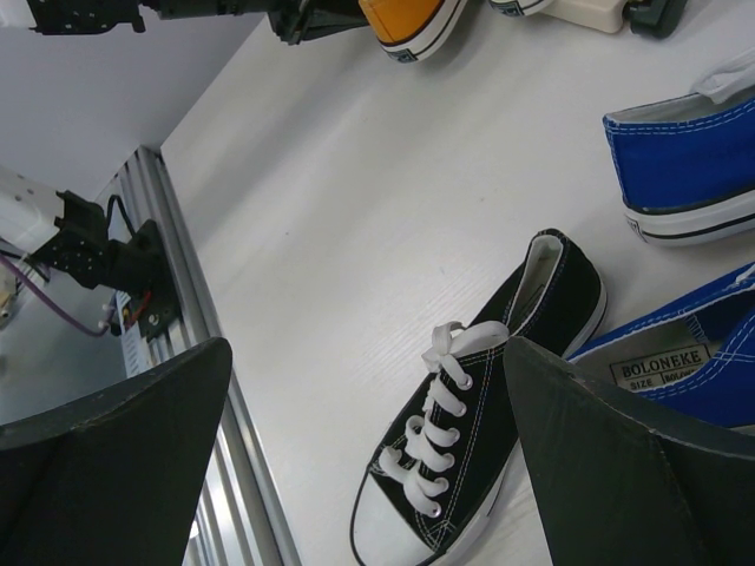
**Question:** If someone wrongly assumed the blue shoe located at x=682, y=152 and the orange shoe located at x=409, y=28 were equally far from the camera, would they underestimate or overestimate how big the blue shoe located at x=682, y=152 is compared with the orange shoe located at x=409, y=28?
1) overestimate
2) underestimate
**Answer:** 1

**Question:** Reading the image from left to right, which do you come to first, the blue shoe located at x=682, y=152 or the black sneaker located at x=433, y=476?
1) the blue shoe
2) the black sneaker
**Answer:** 2

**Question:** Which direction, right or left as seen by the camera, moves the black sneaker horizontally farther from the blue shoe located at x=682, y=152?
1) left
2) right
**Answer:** 1

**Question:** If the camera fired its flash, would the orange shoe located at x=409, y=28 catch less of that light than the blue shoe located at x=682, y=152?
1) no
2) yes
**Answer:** 2

